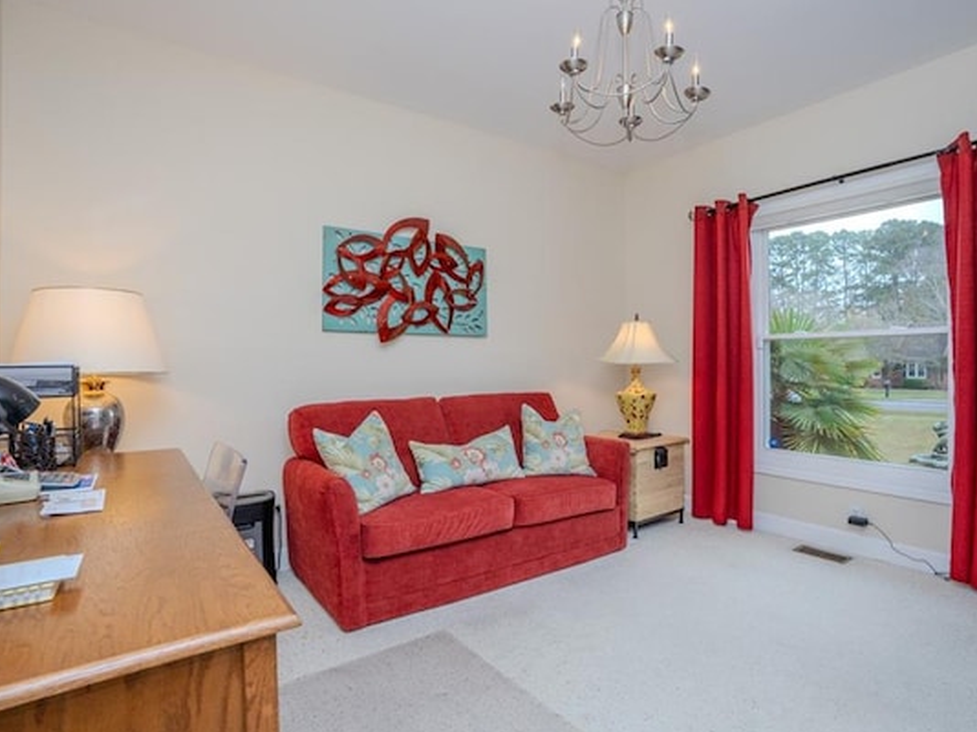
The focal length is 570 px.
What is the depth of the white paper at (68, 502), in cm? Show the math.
Endpoints: (41, 505), (105, 499)
True size ≈ 15.4 cm
Apparent size = √((105 - 41)² + (505 - 499)²) = 64 px
Distance from the camera = focal length · true size / apparent size = 570 · 15.4 / 64 = 137.2 cm
